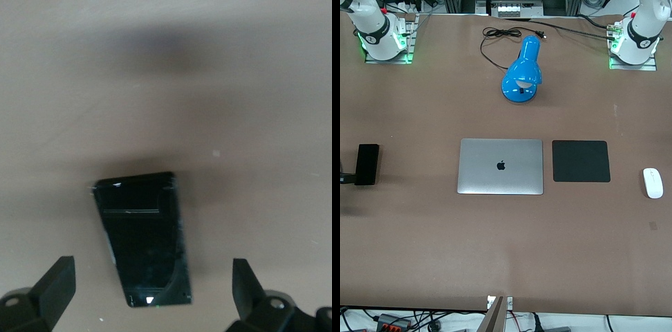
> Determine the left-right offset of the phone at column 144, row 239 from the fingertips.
1.5 cm to the left
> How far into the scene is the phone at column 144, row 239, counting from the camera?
24.9 cm
